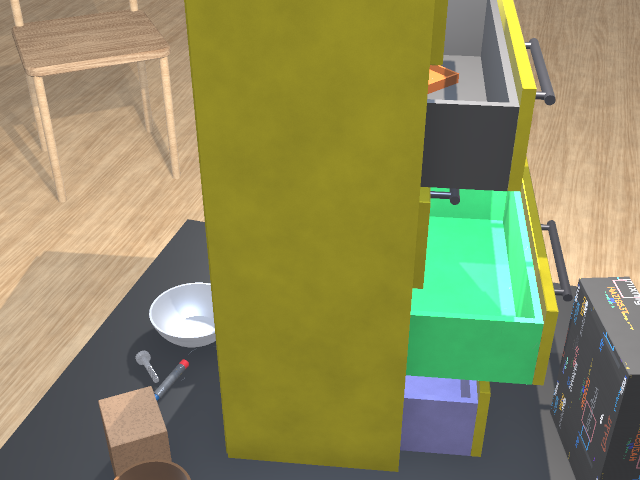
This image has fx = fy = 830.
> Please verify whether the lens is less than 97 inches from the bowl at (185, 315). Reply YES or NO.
YES.
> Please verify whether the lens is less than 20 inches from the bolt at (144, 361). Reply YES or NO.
NO.
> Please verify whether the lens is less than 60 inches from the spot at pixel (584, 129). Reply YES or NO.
NO.
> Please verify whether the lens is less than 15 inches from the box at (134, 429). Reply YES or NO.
NO.
